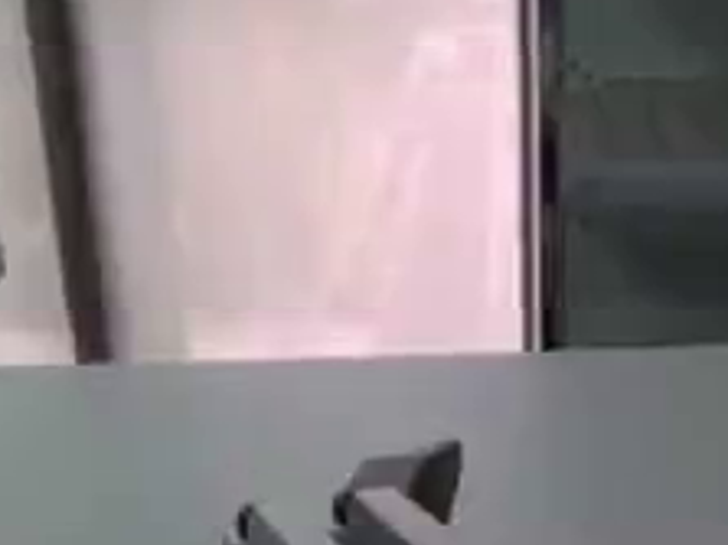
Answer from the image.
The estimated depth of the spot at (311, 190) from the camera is 173 cm.
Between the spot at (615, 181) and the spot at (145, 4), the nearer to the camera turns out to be the spot at (615, 181).
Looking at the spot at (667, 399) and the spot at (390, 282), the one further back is the spot at (390, 282).
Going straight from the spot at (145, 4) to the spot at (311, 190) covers 36 cm.
